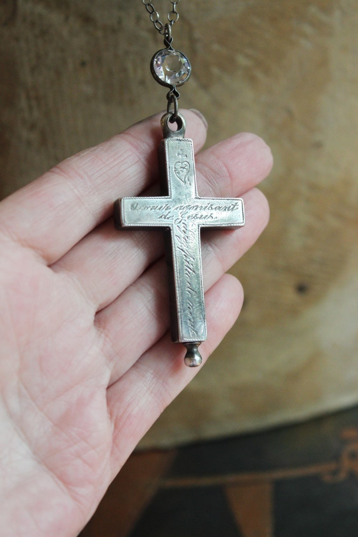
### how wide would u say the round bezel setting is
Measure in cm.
1.2 cm

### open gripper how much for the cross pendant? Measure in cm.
3.5 cm

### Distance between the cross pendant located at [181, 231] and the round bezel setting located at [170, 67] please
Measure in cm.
4.6 cm

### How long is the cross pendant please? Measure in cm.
6.9 cm

